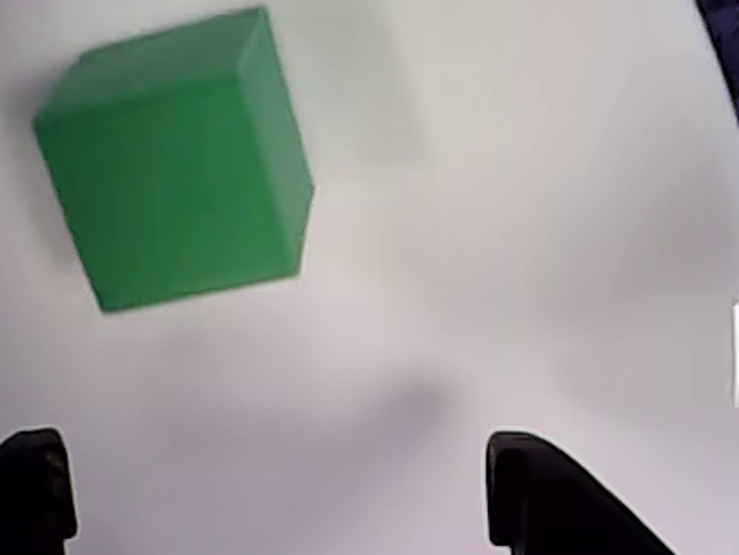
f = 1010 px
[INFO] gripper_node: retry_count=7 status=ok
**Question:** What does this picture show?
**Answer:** A green cube sits on a pale surface, with two dark gripper fingers visible at the bottom of the view.

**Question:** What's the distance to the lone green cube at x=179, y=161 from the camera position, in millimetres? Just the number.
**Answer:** 85

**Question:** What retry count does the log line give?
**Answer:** The retry count is 7.

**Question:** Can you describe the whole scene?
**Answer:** A plain green block rests on a whitish surface towards the upper left, with soft shadows and a faint greenish tint nearby. Two black gripper fingers poke in from the bottom, apart from each other and holding nothing. A small dark patch shows in the top right corner.

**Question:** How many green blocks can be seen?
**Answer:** There is one green block.

